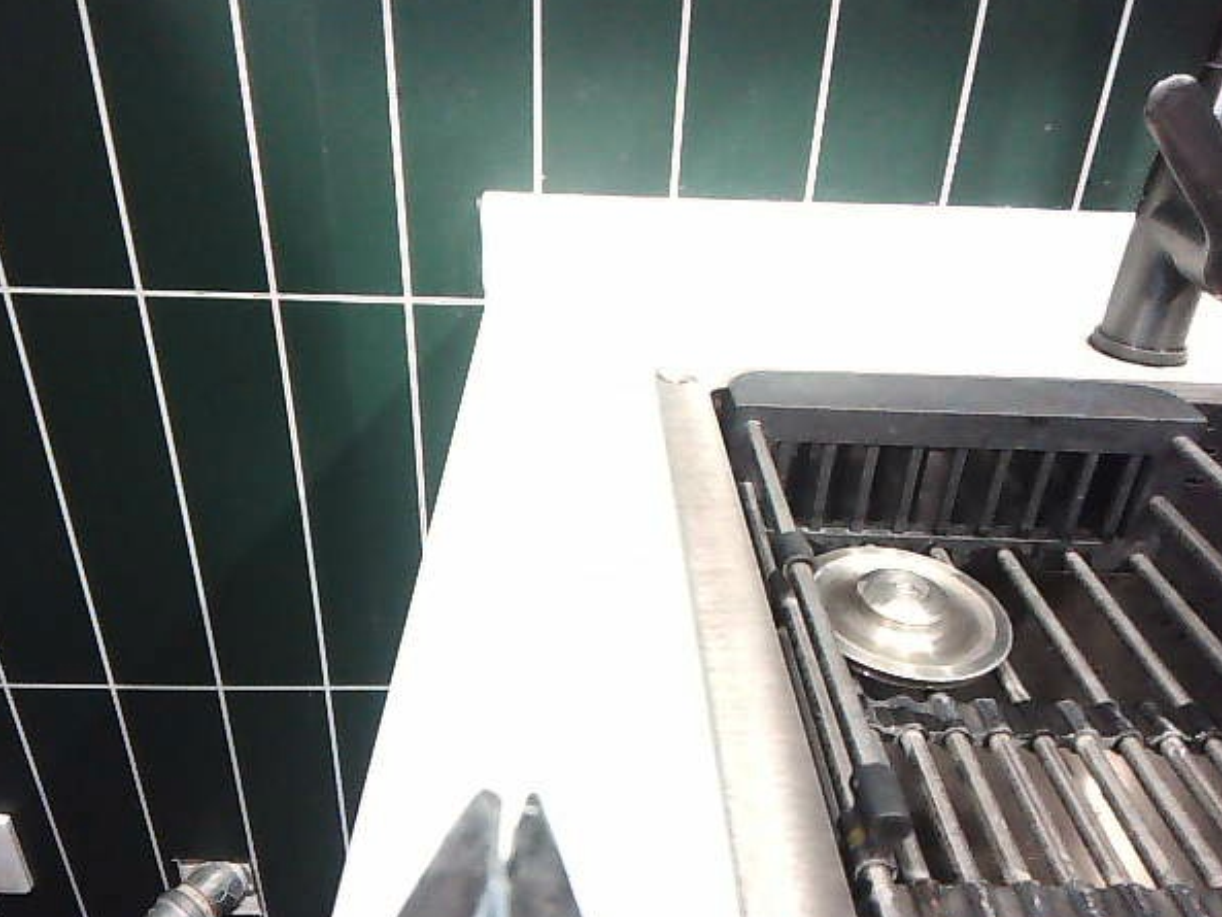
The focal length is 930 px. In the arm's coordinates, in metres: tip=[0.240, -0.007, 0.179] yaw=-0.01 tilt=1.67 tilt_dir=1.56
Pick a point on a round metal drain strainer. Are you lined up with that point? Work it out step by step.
Round metal drain strainer: at (915, 619)
Where the gripper would land, going straight down: below the image
Offset right in the image ≈ 0.136 m
Offset up in the image ≈ 0.248 m
Image right, in the arm's axes = (cos(yaw), sin(yaw)) = (cos(-0.01), sin(-0.01)) = (1.000, -0.010)
Image up, in the arm's axes = (-sin(yaw), cos(yaw)) = (0.010, 1.000)
Move = offset right * image right + offset up * image up = 0.136 * (1.000, -0.010) + 0.248 * (0.010, 1.000) = (0.138, 0.247) m
Goal = tip + move = (0.240, -0.007) + (0.138, 0.247) = (0.378, 0.240) m
Distance to move = sqrt(0.138^2 + 0.247^2) = 0.283 m
Lined up (within 0.02 m)? 0.283 >= 0.02, so no
